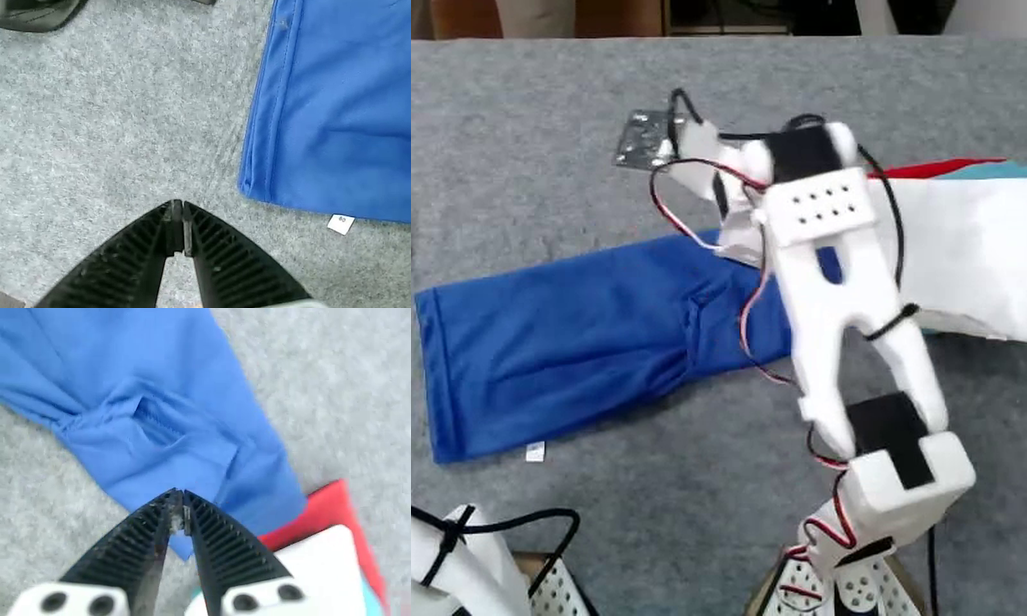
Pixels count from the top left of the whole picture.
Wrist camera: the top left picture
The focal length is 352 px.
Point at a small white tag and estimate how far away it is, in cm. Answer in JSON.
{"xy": [340, 222], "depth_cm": 25.3}
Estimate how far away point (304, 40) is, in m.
0.239
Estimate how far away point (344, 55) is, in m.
0.240
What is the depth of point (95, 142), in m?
0.273
